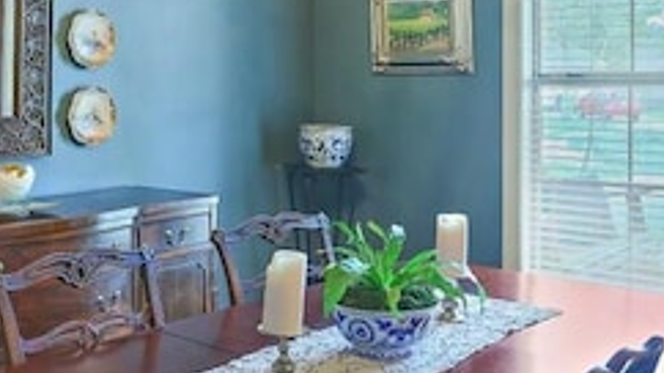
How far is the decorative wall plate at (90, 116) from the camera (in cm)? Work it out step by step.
Edges: (91, 85), (91, 148)
Real size ≈ 25.4 cm
Size in pixels = 148 - 85 = 63 px
Focal length ≈ 870 px
Depth = focal length * real size / size in pixels = 870 * 25.4 / 63 = 350.8 cm
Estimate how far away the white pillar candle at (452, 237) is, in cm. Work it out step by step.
Edges: (453, 212), (453, 269)
Real size ≈ 14.6 cm
Size in pixels = 269 - 212 = 57 px
Depth = focal length * real size / size in pixels = 870 * 14.6 / 57 = 222.8 cm
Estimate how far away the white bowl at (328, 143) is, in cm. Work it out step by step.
Edges: (297, 146), (353, 146)
Real size ≈ 26.6 cm
Size in pixels = 353 - 297 = 56 px
Depth = focal length * real size / size in pixels = 870 * 26.6 / 56 = 413.2 cm
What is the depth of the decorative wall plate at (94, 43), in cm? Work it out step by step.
Edges: (90, 9), (90, 70)
Real size ≈ 24.6 cm
Size in pixels = 70 - 9 = 61 px
Depth = focal length * real size / size in pixels = 870 * 24.6 / 61 = 350.9 cm
